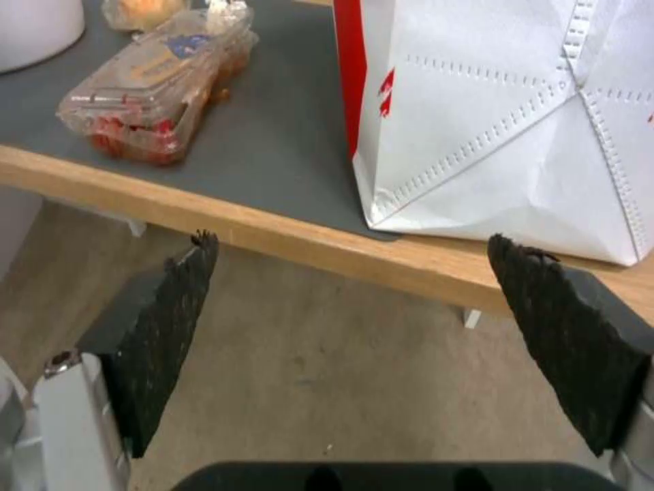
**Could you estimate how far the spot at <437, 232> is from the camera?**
About 24.9 cm.

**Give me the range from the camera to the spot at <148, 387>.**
About 8.0 cm.

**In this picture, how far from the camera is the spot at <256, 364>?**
About 99.5 cm.

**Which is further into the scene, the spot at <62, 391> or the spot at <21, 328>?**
The spot at <21, 328>.

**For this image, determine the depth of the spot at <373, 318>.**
About 111.3 cm.

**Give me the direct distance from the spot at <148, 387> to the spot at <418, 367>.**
About 103.0 cm.

